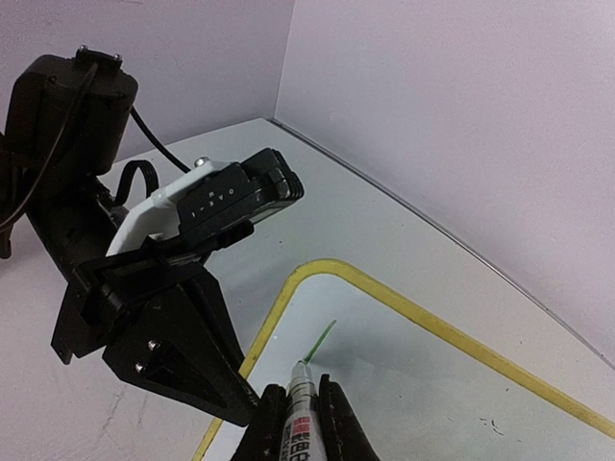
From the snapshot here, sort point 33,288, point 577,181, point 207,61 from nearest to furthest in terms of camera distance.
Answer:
1. point 33,288
2. point 577,181
3. point 207,61

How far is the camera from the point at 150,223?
14.8 centimetres

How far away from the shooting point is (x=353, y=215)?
503mm

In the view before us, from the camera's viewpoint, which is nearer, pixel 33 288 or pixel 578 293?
pixel 33 288

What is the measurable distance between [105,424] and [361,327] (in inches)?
9.90

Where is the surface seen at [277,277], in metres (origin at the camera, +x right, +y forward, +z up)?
(-0.028, 0.389, -0.053)

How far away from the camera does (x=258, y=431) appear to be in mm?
68

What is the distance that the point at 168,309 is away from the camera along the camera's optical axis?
0.463ft

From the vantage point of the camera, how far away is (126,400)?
0.798ft

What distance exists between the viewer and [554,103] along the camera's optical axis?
1.135 ft

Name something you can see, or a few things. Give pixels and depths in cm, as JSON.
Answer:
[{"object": "white green-tipped marker", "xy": [299, 426], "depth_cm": 6.6}, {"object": "yellow-rimmed whiteboard", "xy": [423, 385], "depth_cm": 12.3}]

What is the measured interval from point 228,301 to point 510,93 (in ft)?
1.565

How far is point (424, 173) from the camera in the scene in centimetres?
54.9

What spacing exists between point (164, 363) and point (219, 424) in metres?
0.049

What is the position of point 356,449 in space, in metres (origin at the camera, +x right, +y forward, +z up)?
(0.012, 0.061, -0.047)

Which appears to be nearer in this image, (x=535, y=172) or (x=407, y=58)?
(x=535, y=172)

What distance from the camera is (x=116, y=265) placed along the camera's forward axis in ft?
0.447

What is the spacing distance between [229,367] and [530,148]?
48.9 cm
